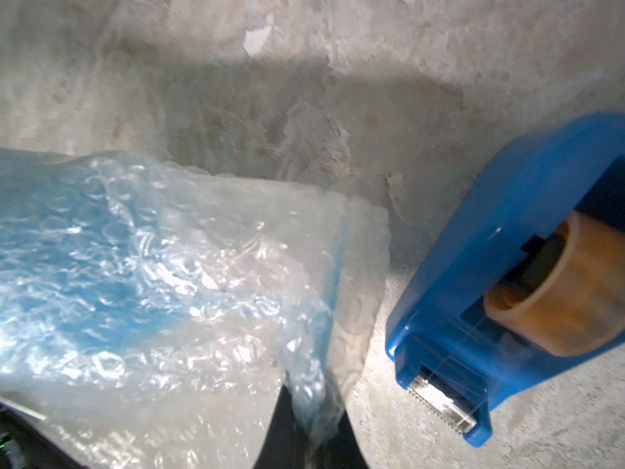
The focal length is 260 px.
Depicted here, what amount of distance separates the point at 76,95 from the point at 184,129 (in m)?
0.125

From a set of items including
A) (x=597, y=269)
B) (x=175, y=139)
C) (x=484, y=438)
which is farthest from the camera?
(x=175, y=139)

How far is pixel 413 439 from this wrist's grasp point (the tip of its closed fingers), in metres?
0.103

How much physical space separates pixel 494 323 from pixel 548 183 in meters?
0.052

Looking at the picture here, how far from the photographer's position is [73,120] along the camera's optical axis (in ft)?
0.739

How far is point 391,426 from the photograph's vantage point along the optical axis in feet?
0.517

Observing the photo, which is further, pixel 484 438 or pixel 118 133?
pixel 118 133

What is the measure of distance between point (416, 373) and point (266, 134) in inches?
5.61

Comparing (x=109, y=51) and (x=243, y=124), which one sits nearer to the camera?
(x=243, y=124)

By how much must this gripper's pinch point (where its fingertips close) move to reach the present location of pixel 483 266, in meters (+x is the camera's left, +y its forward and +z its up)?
(-0.064, 0.002, 0.039)

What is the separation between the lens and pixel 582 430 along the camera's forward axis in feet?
0.416

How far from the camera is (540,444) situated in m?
0.133

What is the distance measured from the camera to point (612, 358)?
0.393 feet

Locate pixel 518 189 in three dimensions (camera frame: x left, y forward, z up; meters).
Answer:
(-0.068, 0.088, 0.014)

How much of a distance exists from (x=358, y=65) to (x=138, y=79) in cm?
16.5

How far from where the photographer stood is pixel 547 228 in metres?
0.084

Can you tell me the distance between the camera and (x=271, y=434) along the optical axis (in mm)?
66

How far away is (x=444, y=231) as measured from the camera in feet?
0.436

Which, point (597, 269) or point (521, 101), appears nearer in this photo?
point (597, 269)

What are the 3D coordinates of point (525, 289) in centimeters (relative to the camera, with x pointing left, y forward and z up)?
(-7.1, 8.9, -1.7)

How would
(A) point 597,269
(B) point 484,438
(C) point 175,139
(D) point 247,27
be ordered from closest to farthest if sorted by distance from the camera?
(A) point 597,269 < (B) point 484,438 < (D) point 247,27 < (C) point 175,139

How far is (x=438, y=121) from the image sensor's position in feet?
0.428

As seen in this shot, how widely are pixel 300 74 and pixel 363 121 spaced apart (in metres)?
0.046

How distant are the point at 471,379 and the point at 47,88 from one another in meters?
0.377

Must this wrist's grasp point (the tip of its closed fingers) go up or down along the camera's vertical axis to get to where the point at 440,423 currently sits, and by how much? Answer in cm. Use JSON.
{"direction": "down", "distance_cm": 4.8}

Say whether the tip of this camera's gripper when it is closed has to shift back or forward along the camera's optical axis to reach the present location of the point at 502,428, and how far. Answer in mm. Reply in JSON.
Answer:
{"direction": "forward", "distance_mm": 42}

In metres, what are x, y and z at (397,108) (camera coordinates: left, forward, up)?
(-0.044, 0.136, 0.060)
